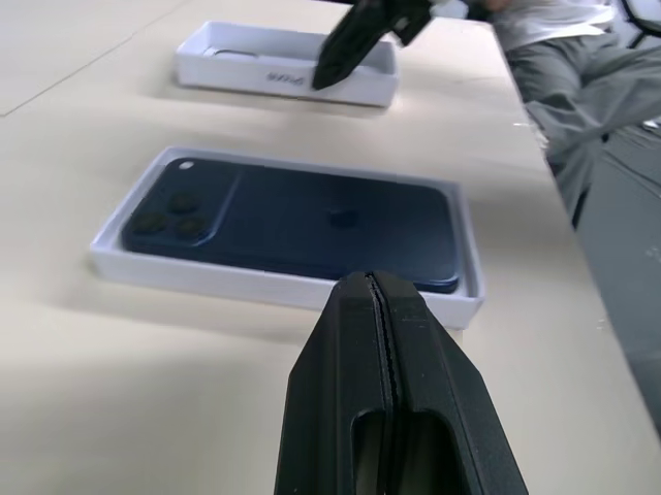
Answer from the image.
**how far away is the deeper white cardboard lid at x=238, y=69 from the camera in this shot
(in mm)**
The deeper white cardboard lid at x=238, y=69 has a depth from the camera of 321 mm.

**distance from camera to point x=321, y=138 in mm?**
The depth of point x=321, y=138 is 292 mm.

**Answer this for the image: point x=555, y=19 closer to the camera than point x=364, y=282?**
No

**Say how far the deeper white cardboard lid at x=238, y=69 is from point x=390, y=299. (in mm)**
The real-world distance between the deeper white cardboard lid at x=238, y=69 and point x=390, y=299 is approximately 301 mm.

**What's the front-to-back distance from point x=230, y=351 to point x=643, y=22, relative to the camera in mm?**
The extra depth of point x=643, y=22 over point x=230, y=351 is 854 mm.

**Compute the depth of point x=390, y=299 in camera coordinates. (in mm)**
Seen from the camera, point x=390, y=299 lies at a depth of 77 mm.

